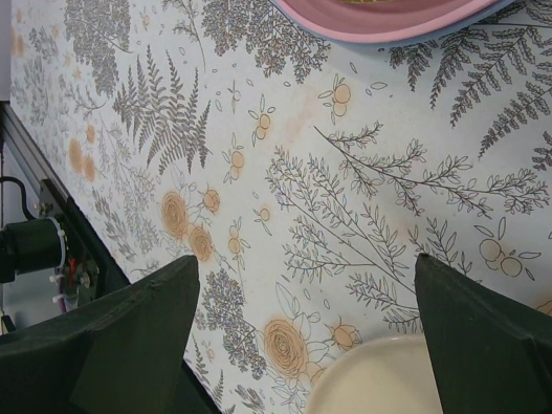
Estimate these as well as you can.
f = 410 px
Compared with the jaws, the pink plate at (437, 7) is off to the right.
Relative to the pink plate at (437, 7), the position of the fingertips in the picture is lower.
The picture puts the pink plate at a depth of 14 centimeters.
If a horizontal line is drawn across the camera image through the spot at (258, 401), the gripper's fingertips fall above it.
